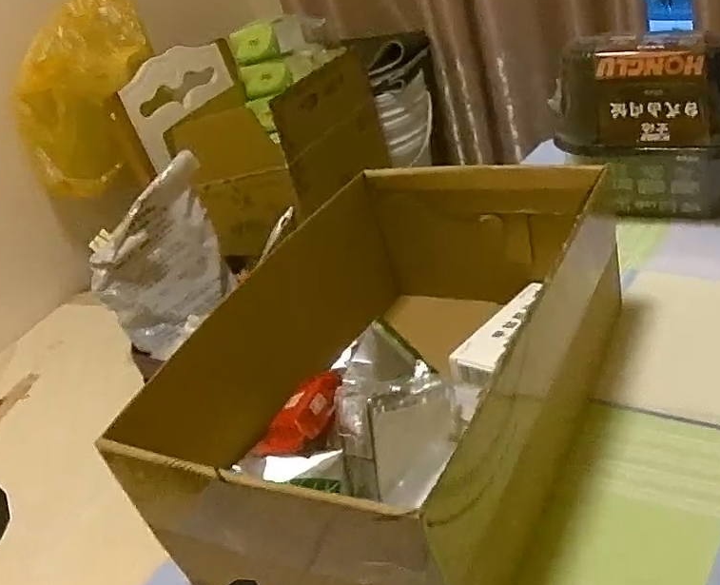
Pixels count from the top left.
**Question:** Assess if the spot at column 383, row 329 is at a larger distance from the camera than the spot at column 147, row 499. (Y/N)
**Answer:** Y

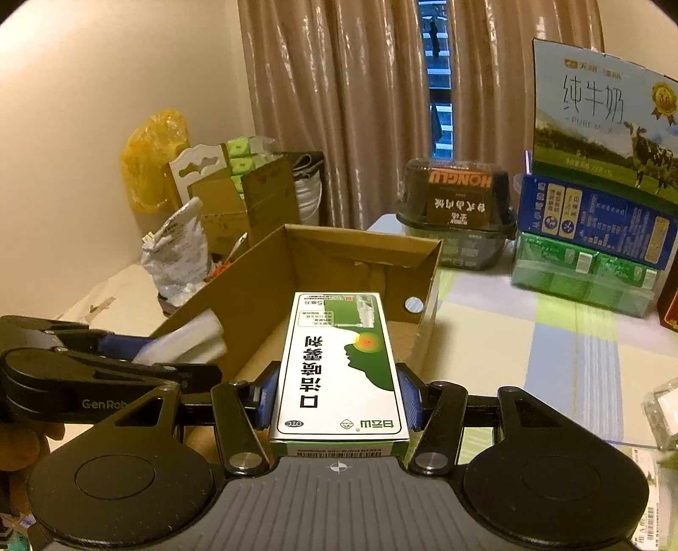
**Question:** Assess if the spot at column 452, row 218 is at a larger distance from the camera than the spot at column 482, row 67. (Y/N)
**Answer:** N

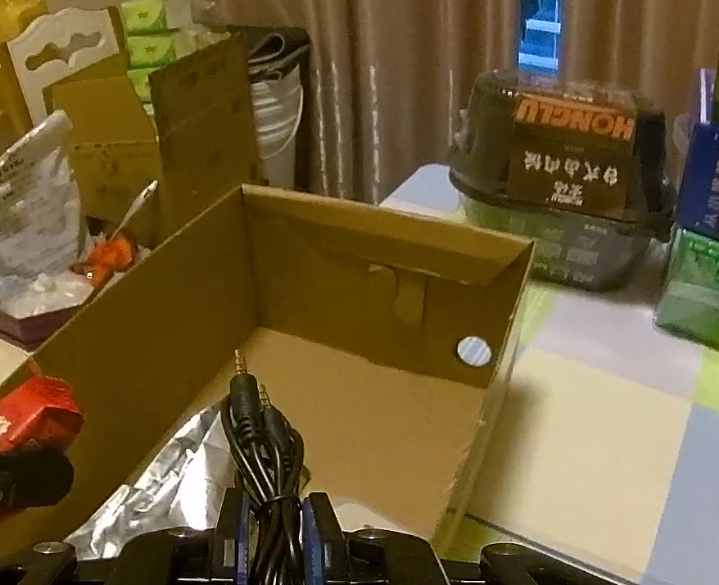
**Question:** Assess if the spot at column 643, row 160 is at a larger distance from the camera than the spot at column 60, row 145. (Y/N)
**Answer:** N

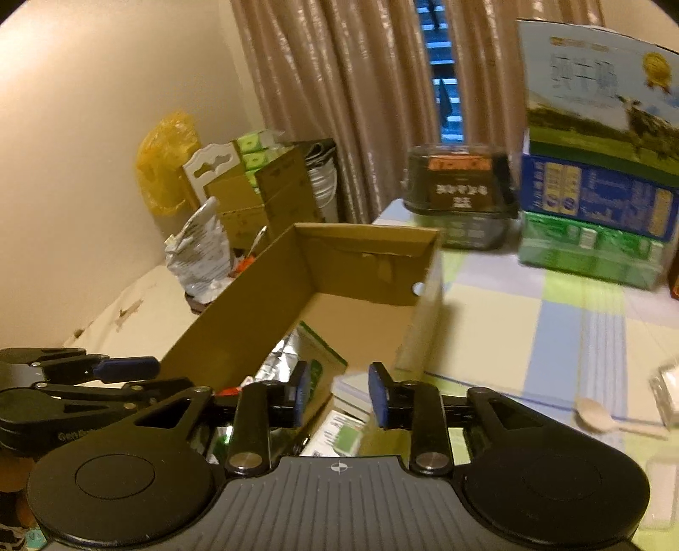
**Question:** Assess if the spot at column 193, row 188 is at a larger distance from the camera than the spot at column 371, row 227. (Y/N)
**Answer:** Y

